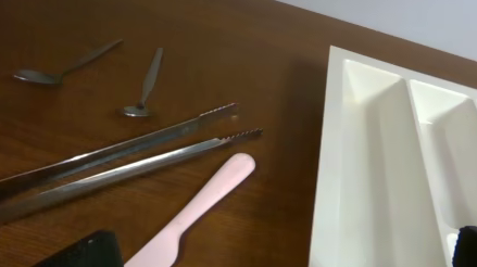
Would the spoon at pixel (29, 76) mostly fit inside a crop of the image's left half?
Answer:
Yes.
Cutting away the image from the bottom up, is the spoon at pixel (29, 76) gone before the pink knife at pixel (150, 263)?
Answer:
No.
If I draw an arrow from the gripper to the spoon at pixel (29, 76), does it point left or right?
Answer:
Left.
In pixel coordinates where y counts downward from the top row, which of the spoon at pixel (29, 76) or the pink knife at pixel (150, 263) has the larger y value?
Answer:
The pink knife.
